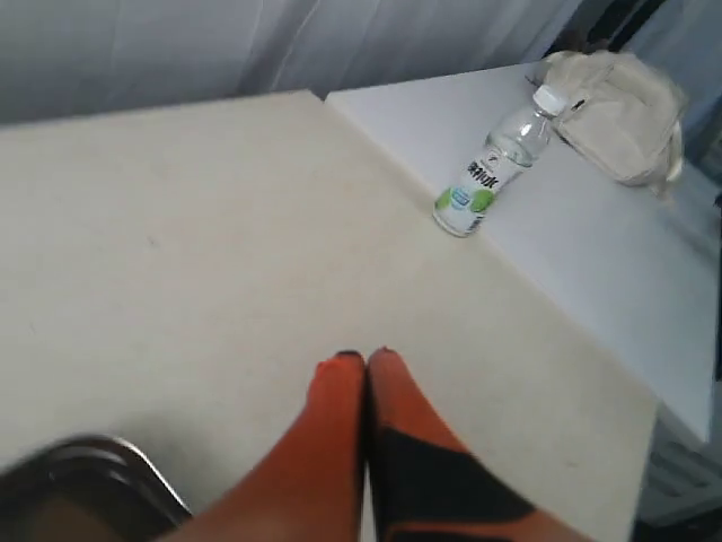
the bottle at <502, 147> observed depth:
69.9 centimeters
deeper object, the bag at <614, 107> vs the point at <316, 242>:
The bag at <614, 107>
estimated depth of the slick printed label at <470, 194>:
73.9 centimeters
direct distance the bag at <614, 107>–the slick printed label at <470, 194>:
79.8 centimeters
